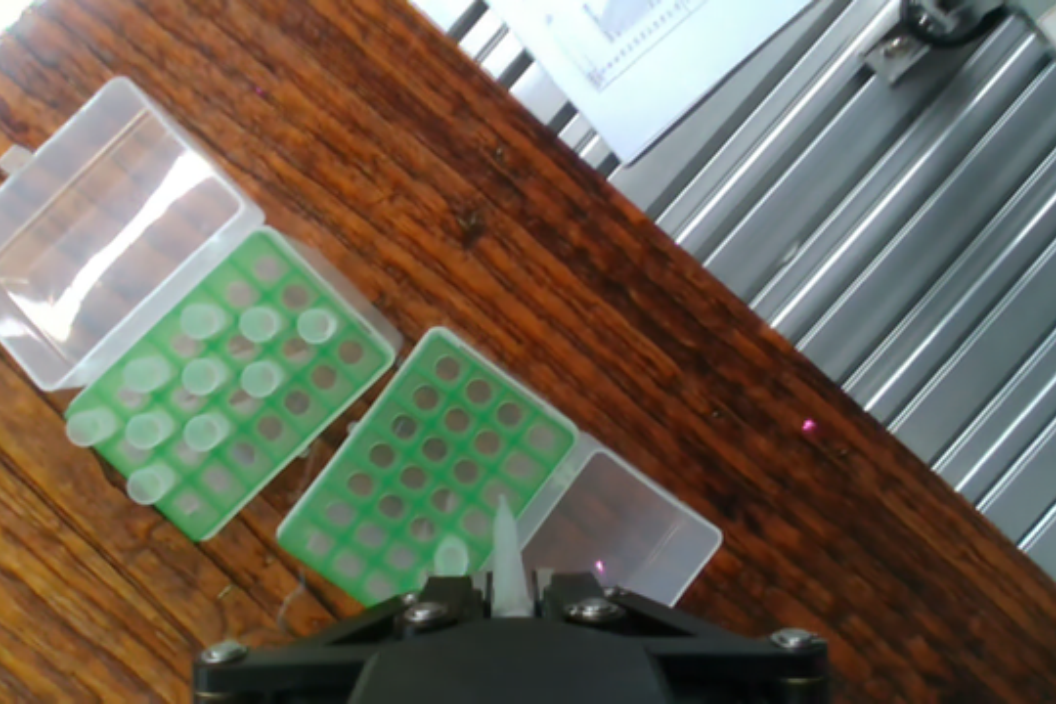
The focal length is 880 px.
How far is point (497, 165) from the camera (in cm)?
53.5
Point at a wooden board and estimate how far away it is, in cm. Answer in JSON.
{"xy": [63, 603], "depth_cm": 53.4}
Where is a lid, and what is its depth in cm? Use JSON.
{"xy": [116, 218], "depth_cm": 51.5}
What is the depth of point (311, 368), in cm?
39.8
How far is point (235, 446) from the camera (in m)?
0.397
